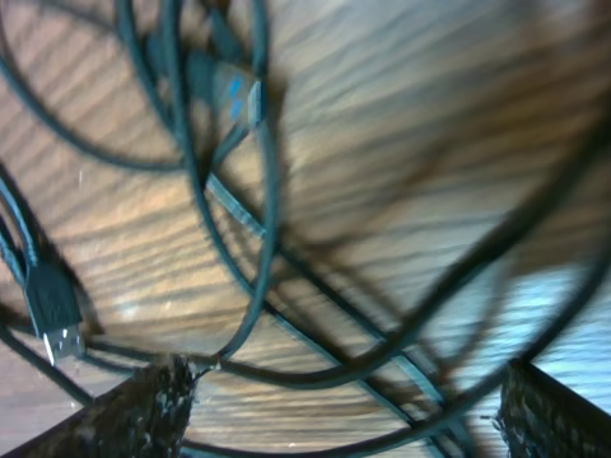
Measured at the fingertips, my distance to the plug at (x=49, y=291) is 14 cm.
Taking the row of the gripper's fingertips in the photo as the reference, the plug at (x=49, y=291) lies above it.
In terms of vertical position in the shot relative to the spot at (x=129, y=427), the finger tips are further up.
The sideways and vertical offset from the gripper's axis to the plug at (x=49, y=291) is 12 cm left and 2 cm down.
